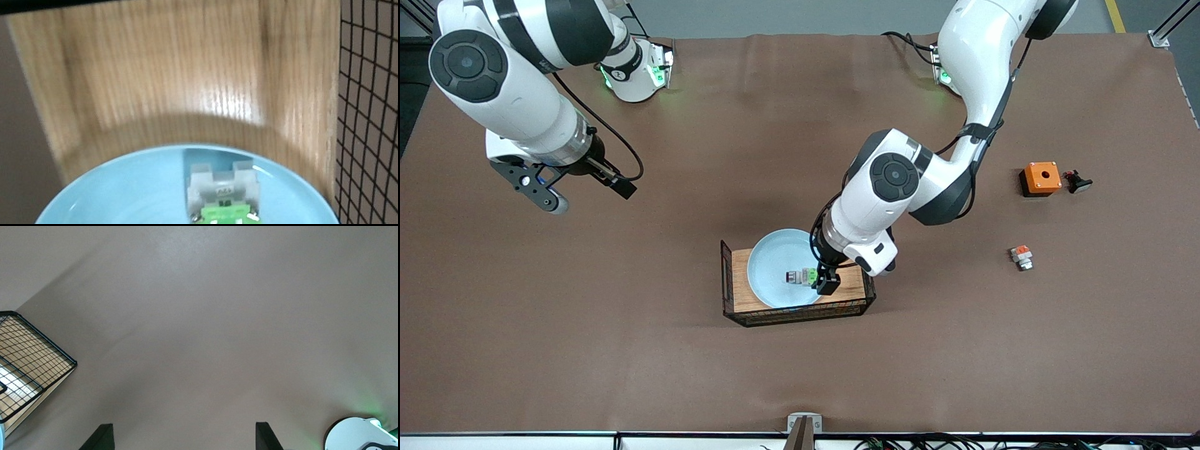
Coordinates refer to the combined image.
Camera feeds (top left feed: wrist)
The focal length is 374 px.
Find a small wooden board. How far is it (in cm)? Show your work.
Position in the image: (162, 57)
Edges: (29, 86), (337, 86)
Size in the image = 337 - 29 = 308 px
True size: about 15.5 cm
Distance = focal length * true size / size in the image = 374 * 15.5 / 308 = 18.8 cm
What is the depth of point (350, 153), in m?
0.39
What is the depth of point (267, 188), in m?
0.21
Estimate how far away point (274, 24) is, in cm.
17.9
